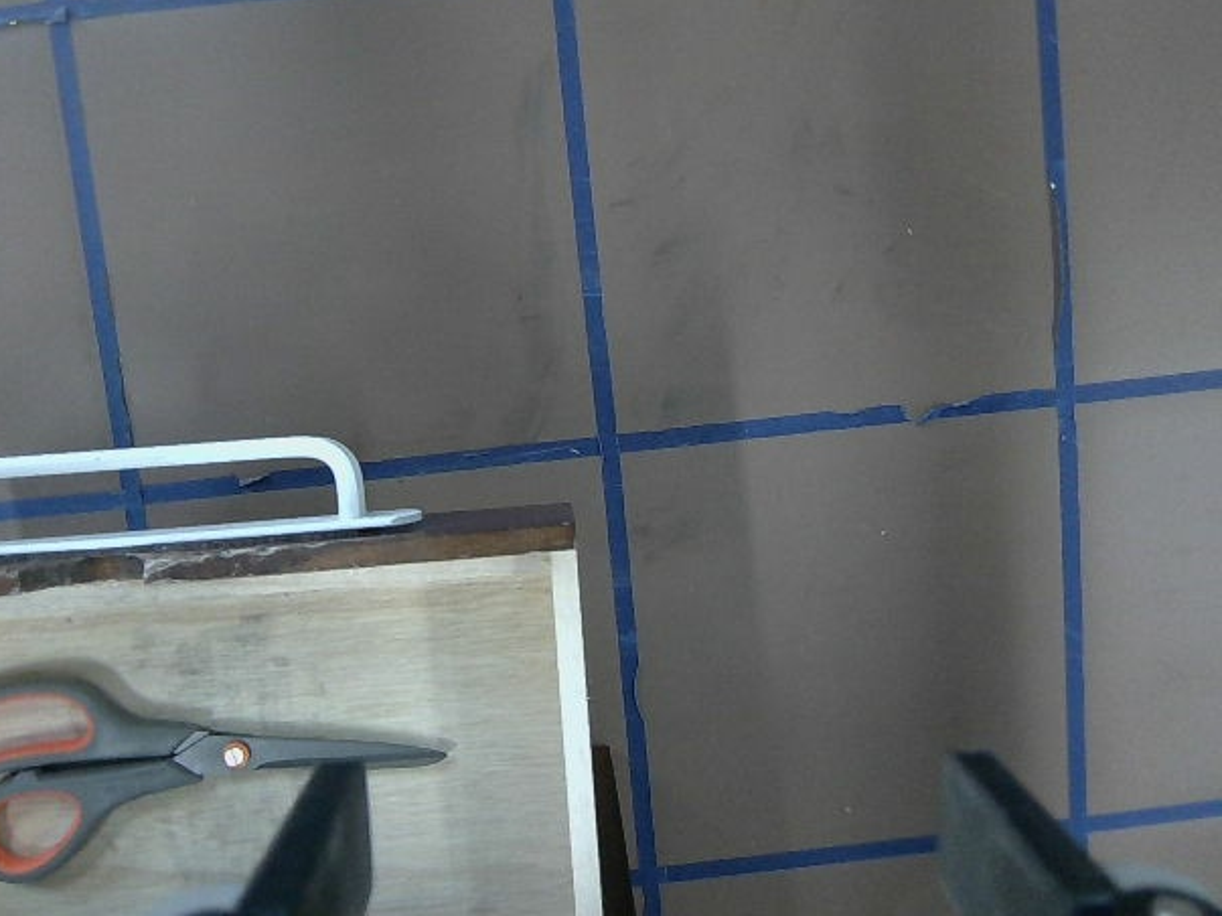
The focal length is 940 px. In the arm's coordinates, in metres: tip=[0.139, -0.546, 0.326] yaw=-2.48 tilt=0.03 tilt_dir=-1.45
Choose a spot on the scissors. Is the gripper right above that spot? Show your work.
Scissors: at (80, 754)
Spot straight below the gripper: (592, 501)
Offset right in the picture ≈ -0.202 m
Offset up in the picture ≈ -0.076 m
Picture right, in the arm's axes = (cos(yaw), sin(yaw)) = (cos(-2.48), sin(-2.48)) = (-0.789, -0.614)
Picture up, in the arm's axes = (-sin(yaw), cos(yaw)) = (0.614, -0.789)
Move = offset right · picture right + offset up · picture up = -0.202 · (-0.789, -0.614) + (-0.076) · (0.614, -0.789) = (0.113, 0.184) m
New position = tip + move = (0.139, -0.546) + (0.113, 0.184) = (0.252, -0.362) m
Length of the move = √(0.113² + 0.184²) = 0.216 m
Lined up (within 0.02 m)? 0.216 ≥ 0.02, so no
